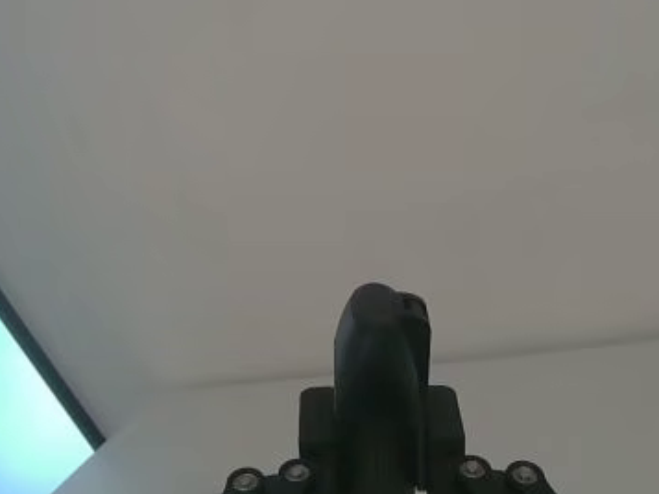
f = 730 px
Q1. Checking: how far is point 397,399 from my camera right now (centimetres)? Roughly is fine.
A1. That's 15 centimetres.

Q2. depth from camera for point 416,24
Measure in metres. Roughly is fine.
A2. Looks like 0.53 metres.

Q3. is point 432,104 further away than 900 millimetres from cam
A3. Nope.

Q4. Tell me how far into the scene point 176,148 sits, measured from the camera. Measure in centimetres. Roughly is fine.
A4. The depth is 69 centimetres.

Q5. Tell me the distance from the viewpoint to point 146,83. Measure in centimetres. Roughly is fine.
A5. Close to 66 centimetres.

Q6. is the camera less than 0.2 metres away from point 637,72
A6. Nope.

